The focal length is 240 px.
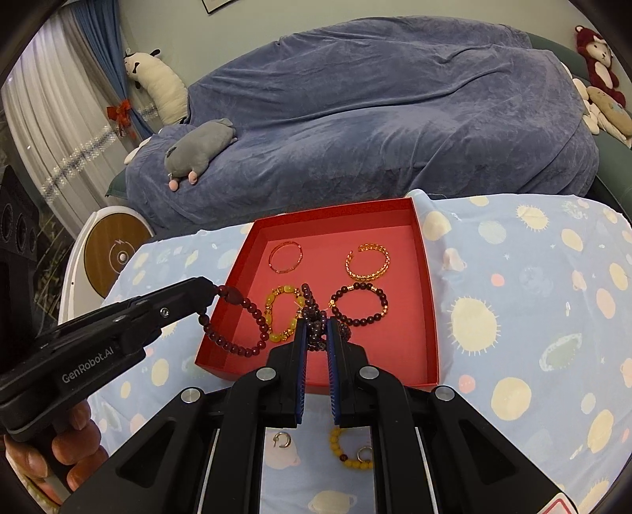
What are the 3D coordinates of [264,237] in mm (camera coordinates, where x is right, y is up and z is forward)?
(-88, 48, 399)

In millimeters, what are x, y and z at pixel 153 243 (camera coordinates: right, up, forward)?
(-469, 64, 584)

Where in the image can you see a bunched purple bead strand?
(312, 312)

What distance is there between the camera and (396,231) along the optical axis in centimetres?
33.7

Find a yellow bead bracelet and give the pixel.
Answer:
[348, 455]

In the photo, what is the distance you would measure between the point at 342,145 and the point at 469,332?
719 millimetres

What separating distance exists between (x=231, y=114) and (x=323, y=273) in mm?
1337

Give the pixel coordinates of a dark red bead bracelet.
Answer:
(237, 332)

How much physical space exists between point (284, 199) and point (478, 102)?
92.7 cm

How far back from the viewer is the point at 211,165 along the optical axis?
979mm

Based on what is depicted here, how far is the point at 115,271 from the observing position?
888mm

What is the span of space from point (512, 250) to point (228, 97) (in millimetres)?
1519

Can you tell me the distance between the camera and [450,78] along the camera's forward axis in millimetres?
733

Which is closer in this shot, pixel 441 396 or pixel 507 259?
pixel 441 396

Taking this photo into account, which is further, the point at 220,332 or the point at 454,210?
the point at 454,210

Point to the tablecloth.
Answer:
(533, 316)

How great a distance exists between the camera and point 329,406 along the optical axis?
213 millimetres

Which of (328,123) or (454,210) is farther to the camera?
(328,123)

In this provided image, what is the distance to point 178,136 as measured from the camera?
3.739 ft

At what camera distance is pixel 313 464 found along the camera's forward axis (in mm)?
176

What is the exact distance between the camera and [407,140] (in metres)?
0.676
